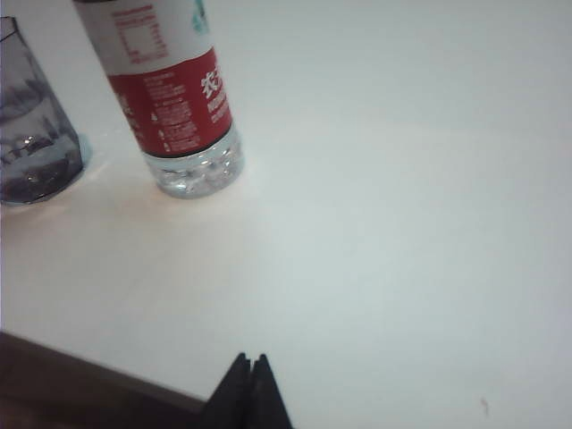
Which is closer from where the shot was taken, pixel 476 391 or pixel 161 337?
pixel 476 391

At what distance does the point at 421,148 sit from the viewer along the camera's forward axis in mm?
277

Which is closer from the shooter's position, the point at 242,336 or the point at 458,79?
the point at 242,336

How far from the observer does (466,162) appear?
0.261 m

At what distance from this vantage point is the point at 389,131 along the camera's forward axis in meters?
0.295

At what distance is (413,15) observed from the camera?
0.428 m

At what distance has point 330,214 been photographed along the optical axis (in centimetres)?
24.7

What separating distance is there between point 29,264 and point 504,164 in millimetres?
302

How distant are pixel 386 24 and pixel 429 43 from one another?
0.064 metres

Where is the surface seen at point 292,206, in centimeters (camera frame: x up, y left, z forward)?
(0.5, -0.1, 25.6)

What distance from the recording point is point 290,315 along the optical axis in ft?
0.663

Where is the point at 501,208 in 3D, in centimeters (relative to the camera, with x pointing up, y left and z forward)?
(0.3, -11.9, 23.0)

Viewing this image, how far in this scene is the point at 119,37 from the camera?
6.75 inches

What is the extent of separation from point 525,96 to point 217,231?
0.798ft

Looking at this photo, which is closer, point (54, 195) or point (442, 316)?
point (442, 316)

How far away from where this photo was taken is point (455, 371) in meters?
0.173

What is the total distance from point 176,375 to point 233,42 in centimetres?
37.0

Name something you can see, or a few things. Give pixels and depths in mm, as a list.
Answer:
- mug (31,142): 270 mm
- bottle (175,98): 199 mm
